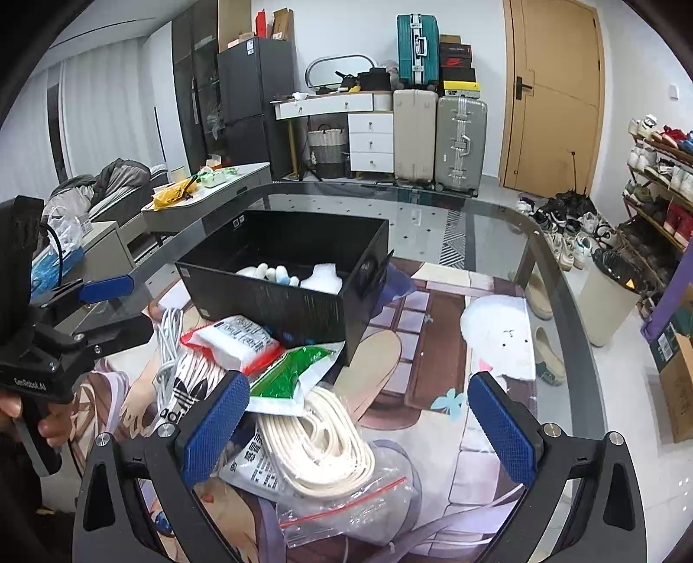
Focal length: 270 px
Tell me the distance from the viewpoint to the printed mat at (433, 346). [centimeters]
22.3

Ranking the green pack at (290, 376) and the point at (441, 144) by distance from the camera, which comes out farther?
point at (441, 144)

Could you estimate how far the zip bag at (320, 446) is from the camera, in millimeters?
141

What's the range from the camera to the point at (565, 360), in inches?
7.9

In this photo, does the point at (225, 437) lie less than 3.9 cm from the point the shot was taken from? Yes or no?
No

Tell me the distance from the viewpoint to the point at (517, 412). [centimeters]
7.3

